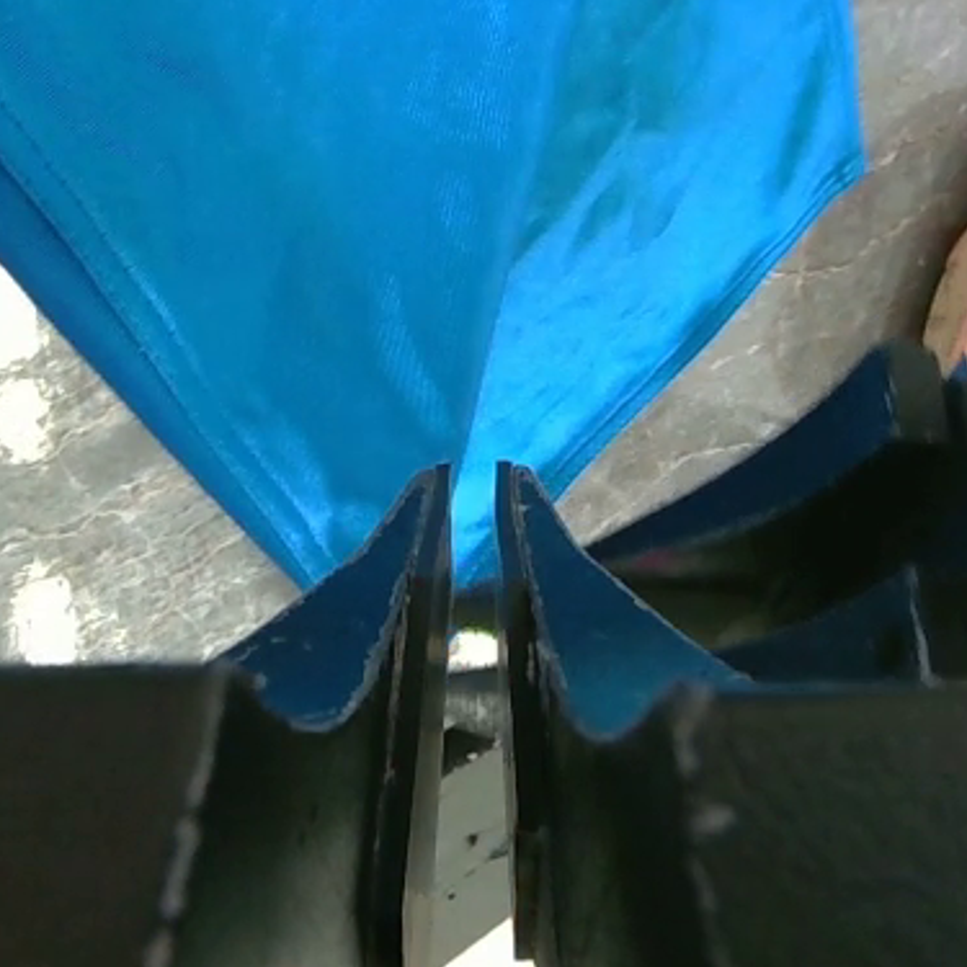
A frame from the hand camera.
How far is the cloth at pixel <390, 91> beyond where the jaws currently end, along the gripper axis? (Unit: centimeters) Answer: Close to 10.2 centimeters.
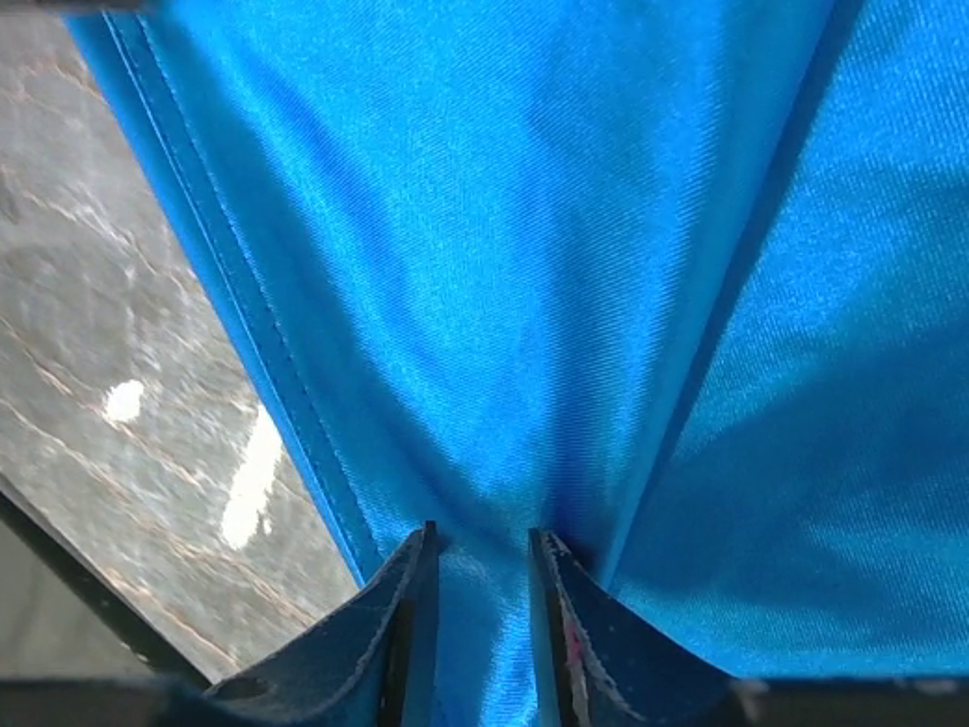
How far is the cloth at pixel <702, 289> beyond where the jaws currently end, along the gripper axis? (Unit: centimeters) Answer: Close to 1.3 centimeters.
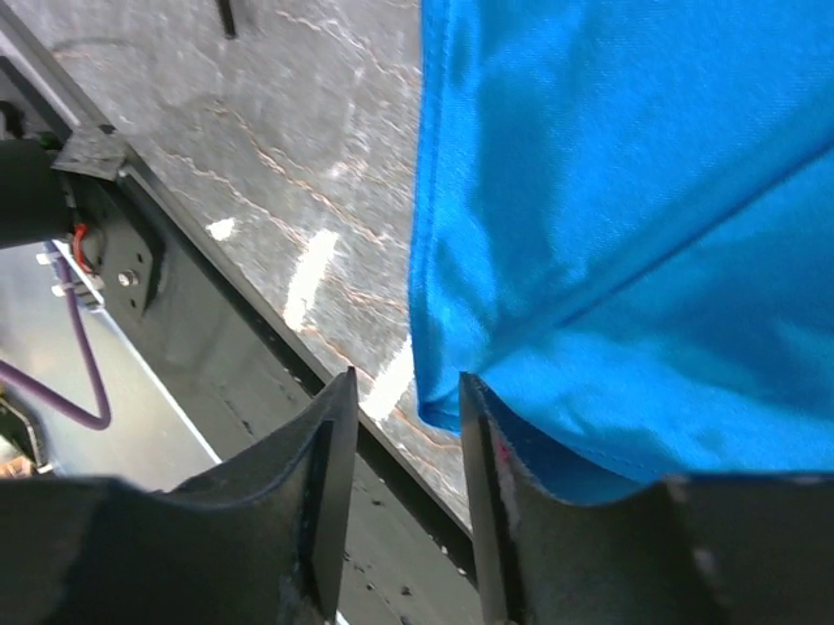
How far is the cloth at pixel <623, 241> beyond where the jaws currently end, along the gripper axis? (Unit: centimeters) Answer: Close to 2.4 centimeters.
